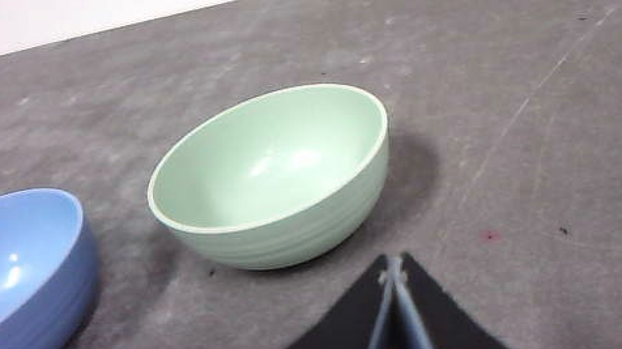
> Is the blue bowl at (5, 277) further left than the gripper is?
[A] No
[B] Yes
B
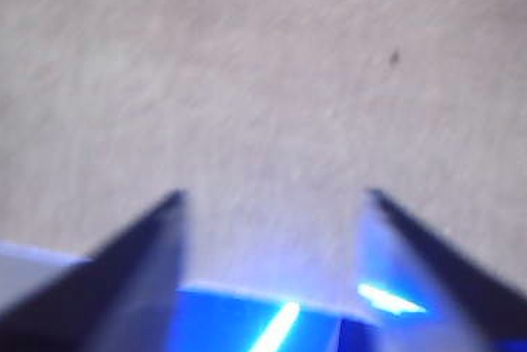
> Is the blue light at (382, 298) further left than the gripper is?
[A] No
[B] Yes
A
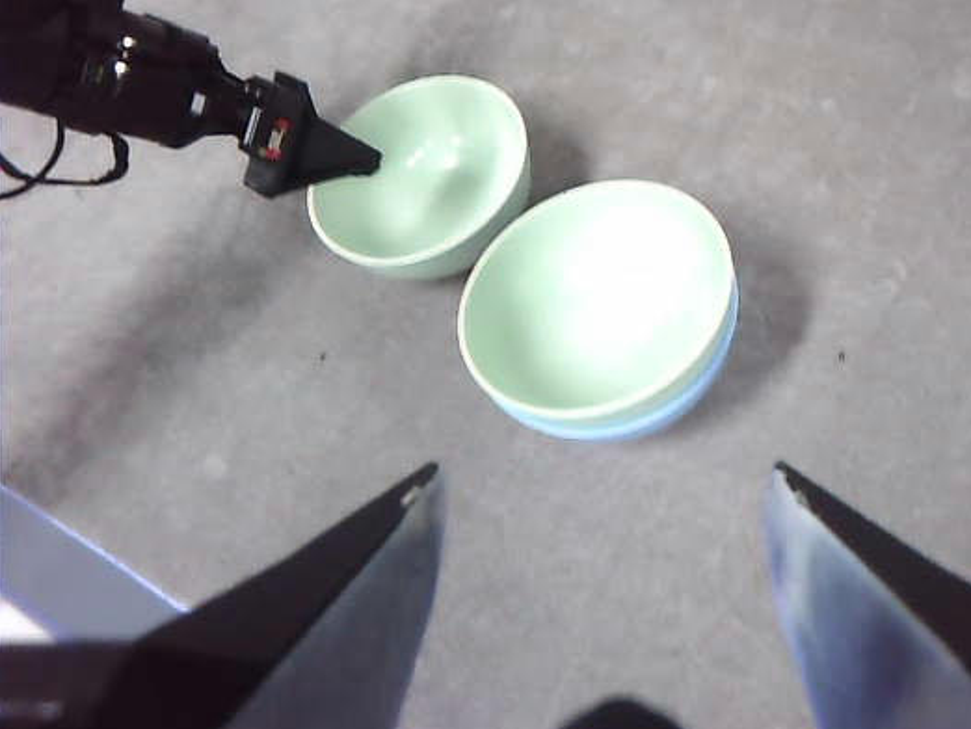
> Is the blue bowl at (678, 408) further left than the gripper is?
[A] Yes
[B] No
B
